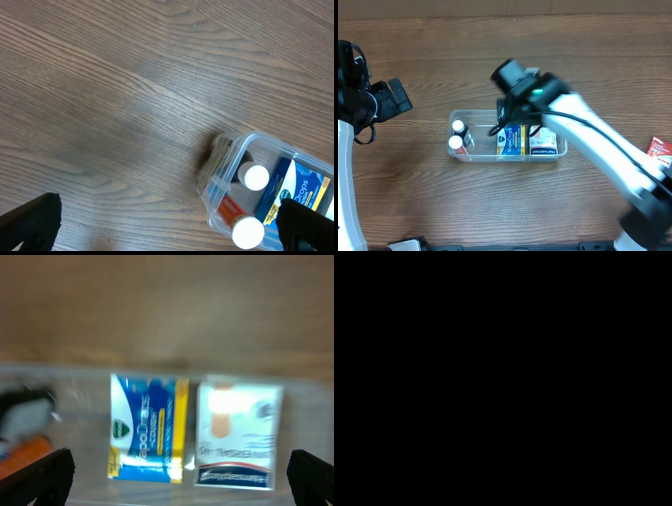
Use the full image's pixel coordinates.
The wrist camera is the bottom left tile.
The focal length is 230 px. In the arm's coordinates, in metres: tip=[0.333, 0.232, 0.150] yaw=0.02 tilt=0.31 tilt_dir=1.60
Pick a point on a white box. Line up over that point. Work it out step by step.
White box: at (238, 433)
Going straight down, the gripper lands at: (178, 400)
Offset right in the image ≈ 0.058 m
Offset up in the image ≈ -0.029 m
Image right, in the arm's axes = (cos(yaw), sin(yaw)) = (cos(0.02), sin(0.02)) = (1.000, 0.020)
Image up, in the arm's axes = (-sin(yaw), cos(yaw)) = (-0.020, 1.000)
Move = offset right × image right + offset up × image up = 0.058 × (1.000, 0.020) + (-0.029) × (-0.020, 1.000) = (0.059, -0.028) m
Goal = tip + move = (0.333, 0.232) + (0.059, -0.028) = (0.392, 0.204) m
Distance to move = √(0.059² + (-0.028)²) = 0.065 m
Lined up before moving (within 0.02 m)? 0.065 ≥ 0.02, so no
